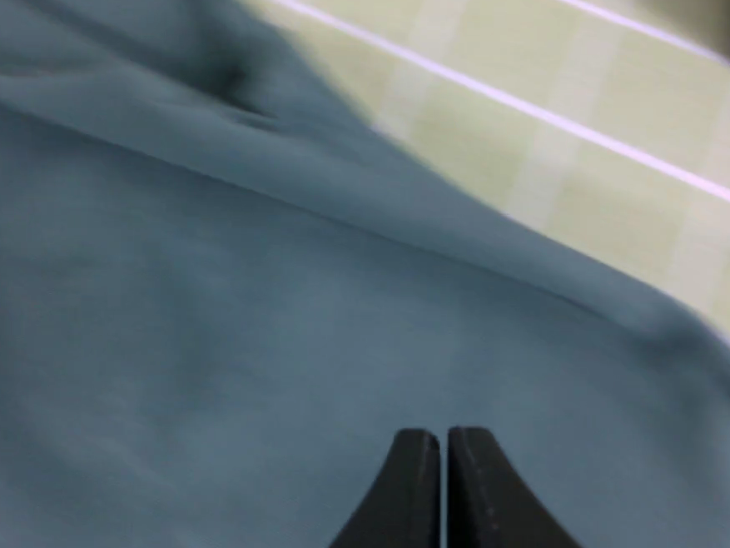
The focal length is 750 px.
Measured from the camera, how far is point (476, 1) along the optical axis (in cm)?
24.1

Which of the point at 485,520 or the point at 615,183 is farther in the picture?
the point at 615,183

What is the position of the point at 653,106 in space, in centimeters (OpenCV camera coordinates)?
(8.8, -5.1, 22.5)

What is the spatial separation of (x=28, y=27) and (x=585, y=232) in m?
0.186

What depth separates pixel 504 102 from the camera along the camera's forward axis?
0.754ft

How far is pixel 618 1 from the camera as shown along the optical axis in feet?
0.733

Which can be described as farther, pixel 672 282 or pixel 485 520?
pixel 672 282

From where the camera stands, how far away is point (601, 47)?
0.232 meters

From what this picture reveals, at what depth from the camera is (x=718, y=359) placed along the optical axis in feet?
0.628

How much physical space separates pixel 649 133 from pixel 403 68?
0.078 metres

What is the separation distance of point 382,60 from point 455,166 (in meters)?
0.043

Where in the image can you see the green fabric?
(160, 309)

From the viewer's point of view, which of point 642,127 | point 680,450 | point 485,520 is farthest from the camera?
point 642,127

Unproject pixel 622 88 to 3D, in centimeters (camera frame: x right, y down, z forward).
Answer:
(7.9, -5.7, 22.8)

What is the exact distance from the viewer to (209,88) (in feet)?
0.759

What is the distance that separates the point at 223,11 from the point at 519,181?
104mm

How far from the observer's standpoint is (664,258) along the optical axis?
214 mm

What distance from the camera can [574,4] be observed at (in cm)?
23.6
